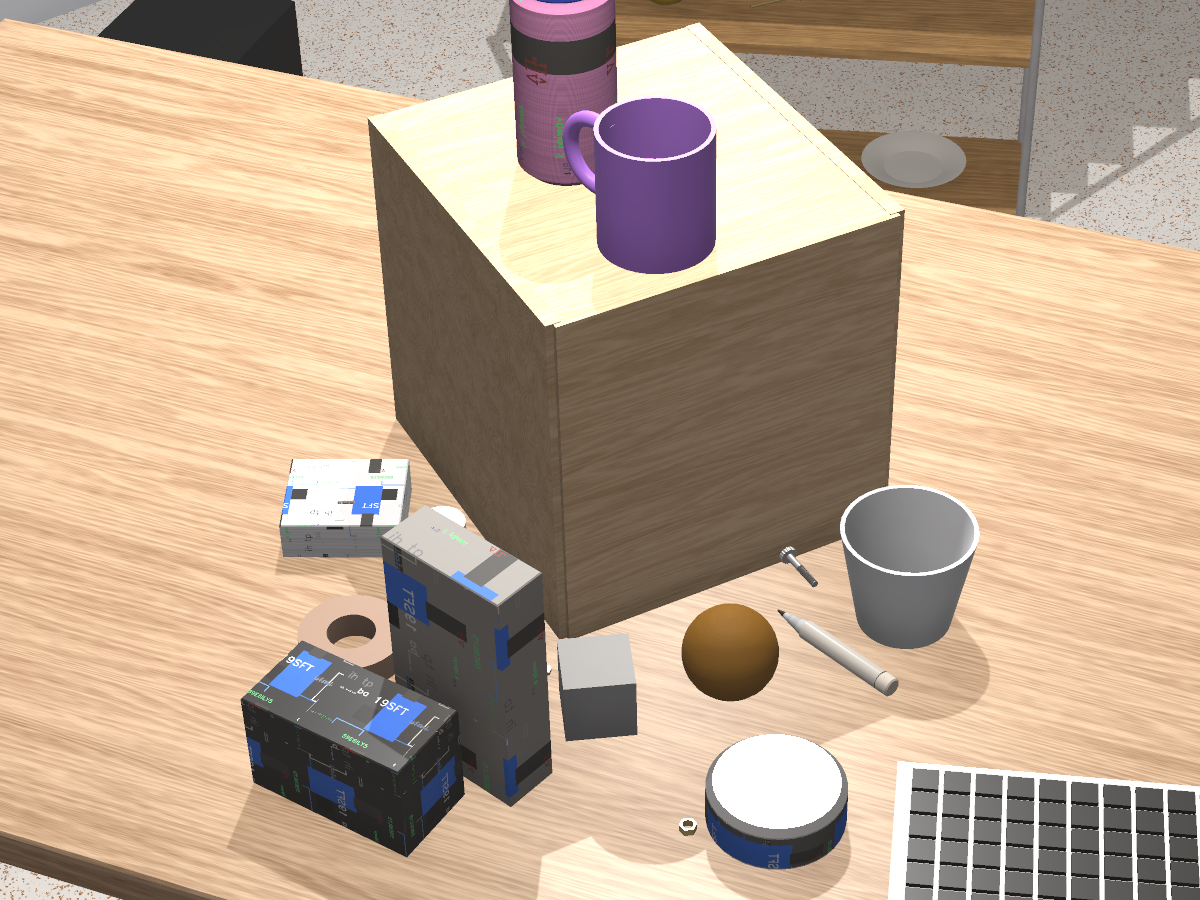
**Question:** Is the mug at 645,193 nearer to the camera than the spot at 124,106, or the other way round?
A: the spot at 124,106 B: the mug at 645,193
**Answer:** B

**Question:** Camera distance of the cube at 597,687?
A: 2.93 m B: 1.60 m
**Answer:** B

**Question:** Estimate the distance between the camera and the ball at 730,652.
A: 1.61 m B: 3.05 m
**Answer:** A

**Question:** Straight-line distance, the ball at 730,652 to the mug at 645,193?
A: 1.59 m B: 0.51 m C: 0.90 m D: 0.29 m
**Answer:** D

